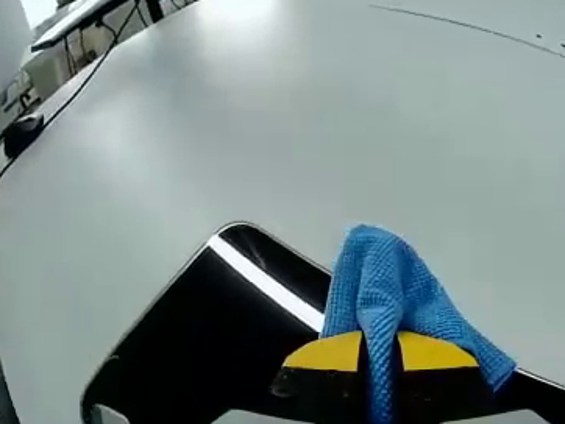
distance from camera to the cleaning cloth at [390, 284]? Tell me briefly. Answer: About 113 mm.
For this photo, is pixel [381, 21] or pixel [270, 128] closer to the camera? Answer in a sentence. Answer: Pixel [270, 128] is nearer.
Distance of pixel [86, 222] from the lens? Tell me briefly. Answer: 226 mm from the camera.
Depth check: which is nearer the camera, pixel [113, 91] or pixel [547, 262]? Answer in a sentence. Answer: It looks like pixel [547, 262] is nearer.
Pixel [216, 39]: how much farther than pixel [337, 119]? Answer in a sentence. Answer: Pixel [216, 39] is farther by 174 mm.
